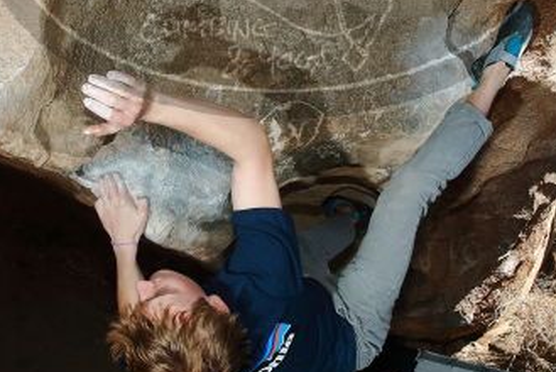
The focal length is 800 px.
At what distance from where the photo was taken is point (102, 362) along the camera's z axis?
3.73 m

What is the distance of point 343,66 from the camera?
2.22 m

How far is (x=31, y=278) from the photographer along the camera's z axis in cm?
418

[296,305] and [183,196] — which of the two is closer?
[296,305]

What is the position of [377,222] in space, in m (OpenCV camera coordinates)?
(0.26, 0.09, 2.14)

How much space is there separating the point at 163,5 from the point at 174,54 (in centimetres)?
14

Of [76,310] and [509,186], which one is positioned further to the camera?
[76,310]

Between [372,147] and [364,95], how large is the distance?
0.17 meters

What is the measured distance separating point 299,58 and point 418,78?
34 cm

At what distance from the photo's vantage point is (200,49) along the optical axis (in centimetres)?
214

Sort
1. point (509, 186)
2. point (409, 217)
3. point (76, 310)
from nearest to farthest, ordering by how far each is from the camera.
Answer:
1. point (409, 217)
2. point (509, 186)
3. point (76, 310)

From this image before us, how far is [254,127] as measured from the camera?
1.98m

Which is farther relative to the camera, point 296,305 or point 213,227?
point 213,227

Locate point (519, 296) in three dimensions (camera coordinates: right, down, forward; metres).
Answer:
(0.99, 0.45, 3.32)

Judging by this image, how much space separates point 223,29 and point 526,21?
83 cm

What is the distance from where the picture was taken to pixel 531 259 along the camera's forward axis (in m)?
3.26

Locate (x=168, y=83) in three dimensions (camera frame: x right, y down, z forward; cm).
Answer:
(-30, -28, 215)

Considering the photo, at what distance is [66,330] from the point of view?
3865mm

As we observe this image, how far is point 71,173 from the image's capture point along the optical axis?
2.16 m

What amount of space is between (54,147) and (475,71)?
117 cm

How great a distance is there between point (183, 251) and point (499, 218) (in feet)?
3.64

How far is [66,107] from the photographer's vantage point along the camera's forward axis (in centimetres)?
207

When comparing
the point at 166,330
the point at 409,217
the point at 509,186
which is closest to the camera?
the point at 166,330
